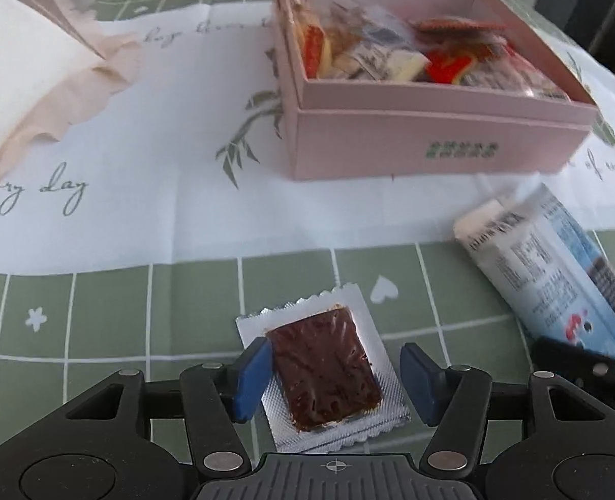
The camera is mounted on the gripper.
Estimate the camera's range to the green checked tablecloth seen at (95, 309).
6.8 in
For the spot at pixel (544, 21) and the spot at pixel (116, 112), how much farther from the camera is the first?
6.2 in
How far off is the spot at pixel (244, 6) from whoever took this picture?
13.0 in
